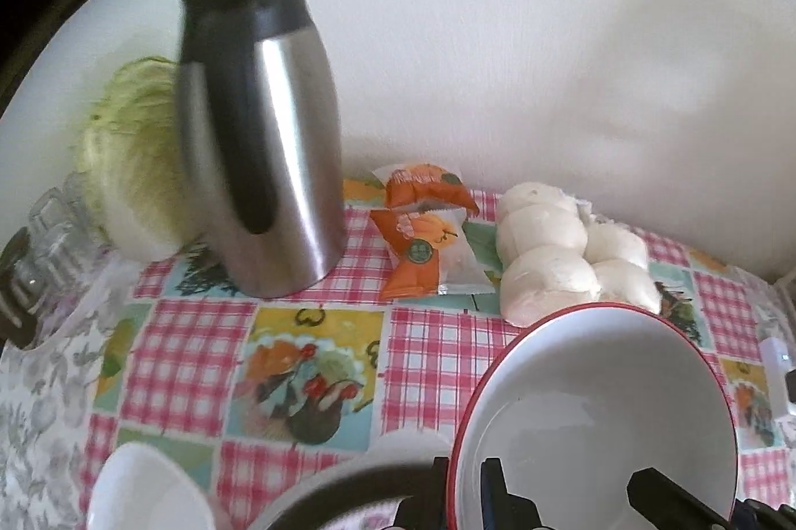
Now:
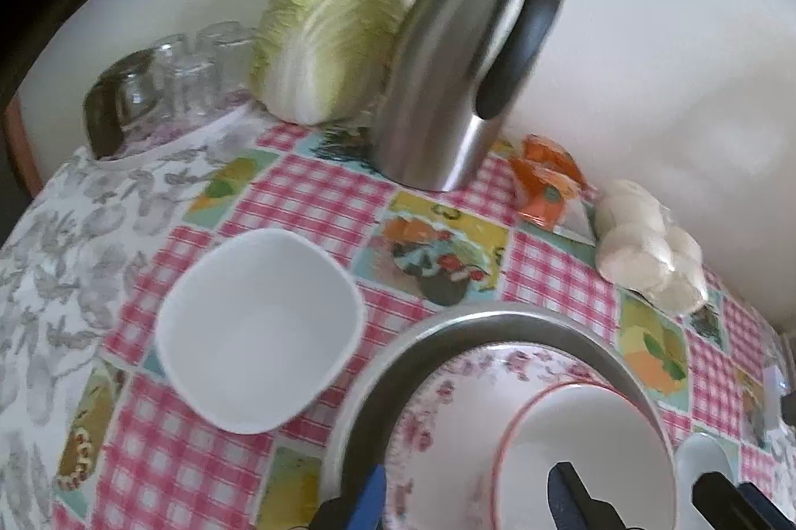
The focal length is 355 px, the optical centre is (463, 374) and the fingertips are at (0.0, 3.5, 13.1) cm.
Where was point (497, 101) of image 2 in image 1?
[259, 216]
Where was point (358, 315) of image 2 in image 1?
[205, 526]
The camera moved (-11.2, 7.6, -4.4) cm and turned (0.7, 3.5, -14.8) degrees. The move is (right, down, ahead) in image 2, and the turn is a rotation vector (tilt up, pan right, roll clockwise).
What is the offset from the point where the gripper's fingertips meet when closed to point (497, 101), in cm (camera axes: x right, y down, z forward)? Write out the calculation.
Match in image 1: (259, 216)
Lens distortion: too large to triangulate
Estimated depth ≈ 18.5 cm
Right of the camera ≈ 2.3 cm
Down from the camera ≈ -18.3 cm
Offset = (right, down, depth) − fingertips = (2.3, -18.3, 18.5) − (0.0, 3.5, 13.1) = (2.3, -21.8, 5.4) cm
Between the fingers? no
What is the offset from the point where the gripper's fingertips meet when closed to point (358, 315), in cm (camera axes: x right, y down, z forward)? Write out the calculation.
Match in image 1: (205, 526)
Lens distortion: too large to triangulate
Estimated depth ≈ 17.9 cm
Right of the camera ≈ -5.5 cm
Down from the camera ≈ -3.1 cm
Offset = (right, down, depth) − fingertips = (-5.5, -3.1, 17.9) − (0.0, 3.5, 13.1) = (-5.5, -6.6, 4.8) cm
Between the fingers? no
